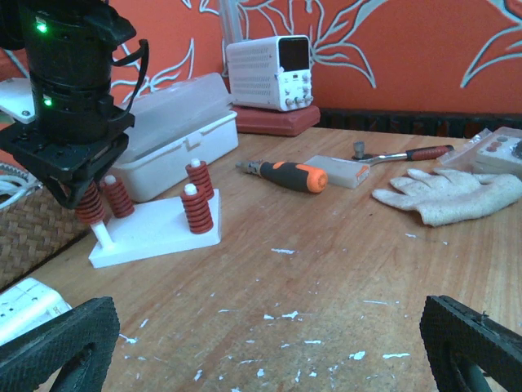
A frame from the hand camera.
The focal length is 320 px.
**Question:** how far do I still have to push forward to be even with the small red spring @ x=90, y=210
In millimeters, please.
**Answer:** Roughly 237 mm.

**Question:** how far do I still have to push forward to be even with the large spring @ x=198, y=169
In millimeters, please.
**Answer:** Roughly 337 mm.

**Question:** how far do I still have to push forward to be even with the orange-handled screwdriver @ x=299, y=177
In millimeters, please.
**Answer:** Roughly 344 mm.

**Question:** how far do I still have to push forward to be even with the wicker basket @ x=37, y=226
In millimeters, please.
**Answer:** Roughly 260 mm.

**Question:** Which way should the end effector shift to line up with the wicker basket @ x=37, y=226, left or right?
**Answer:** Left.

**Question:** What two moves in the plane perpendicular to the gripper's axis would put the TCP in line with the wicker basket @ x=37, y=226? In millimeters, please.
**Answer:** You'd move 286 mm left and 125 mm down.

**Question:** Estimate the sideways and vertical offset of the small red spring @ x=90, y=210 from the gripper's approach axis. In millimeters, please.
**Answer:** Move 199 mm left and 90 mm down.

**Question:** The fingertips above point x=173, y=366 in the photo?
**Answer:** Yes.

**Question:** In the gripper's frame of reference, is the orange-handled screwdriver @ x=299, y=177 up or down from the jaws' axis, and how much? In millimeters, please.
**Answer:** It's 93 mm down.

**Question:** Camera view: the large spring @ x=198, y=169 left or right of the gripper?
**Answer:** My answer: left.

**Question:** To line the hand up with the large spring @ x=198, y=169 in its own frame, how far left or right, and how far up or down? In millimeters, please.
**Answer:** The gripper should go 97 mm left and 79 mm down.

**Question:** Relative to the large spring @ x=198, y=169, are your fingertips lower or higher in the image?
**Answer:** The fingertips are lower in the image.

